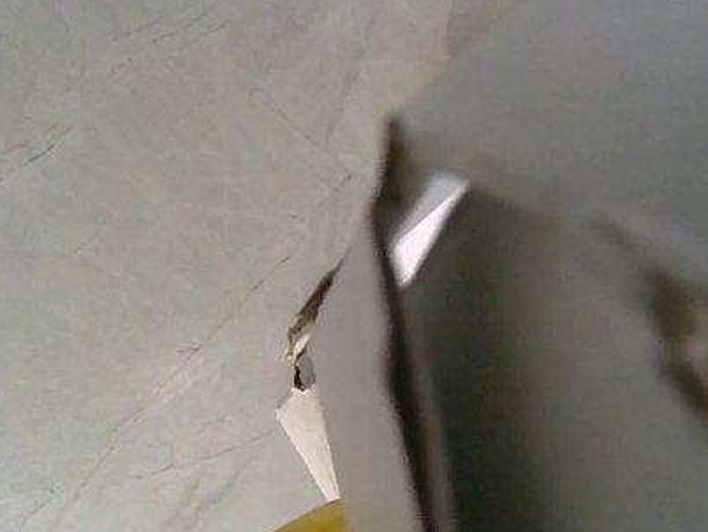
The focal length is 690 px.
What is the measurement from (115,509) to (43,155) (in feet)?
0.36

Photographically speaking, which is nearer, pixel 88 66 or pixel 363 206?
pixel 88 66

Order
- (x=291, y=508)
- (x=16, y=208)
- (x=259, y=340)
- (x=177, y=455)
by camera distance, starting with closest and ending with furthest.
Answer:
(x=16, y=208) → (x=177, y=455) → (x=259, y=340) → (x=291, y=508)

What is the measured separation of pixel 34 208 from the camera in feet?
0.62

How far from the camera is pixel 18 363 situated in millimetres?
189

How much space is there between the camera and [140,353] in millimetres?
218

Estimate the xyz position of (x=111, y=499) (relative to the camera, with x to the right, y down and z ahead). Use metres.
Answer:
(-0.075, 0.073, 0.215)

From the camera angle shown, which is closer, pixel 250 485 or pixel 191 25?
pixel 191 25

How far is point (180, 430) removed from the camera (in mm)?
232

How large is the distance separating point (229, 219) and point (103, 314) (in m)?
0.06

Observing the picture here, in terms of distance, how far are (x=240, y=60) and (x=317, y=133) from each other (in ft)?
0.14

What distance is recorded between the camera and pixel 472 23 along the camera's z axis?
1.124 feet

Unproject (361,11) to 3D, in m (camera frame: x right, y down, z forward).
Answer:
(0.003, -0.102, 0.280)

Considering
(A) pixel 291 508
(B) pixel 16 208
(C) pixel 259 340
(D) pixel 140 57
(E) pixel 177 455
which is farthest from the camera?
(A) pixel 291 508

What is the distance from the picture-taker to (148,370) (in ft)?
0.72

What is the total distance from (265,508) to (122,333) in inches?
3.82

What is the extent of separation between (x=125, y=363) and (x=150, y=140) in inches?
2.71

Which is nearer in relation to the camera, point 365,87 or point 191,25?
point 191,25

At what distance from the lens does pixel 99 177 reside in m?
0.20

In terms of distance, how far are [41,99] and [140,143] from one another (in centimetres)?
3.1

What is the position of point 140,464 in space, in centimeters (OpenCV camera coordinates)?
(-6.8, 6.3, 22.1)

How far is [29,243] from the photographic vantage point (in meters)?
0.19

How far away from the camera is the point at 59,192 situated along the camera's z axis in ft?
0.63
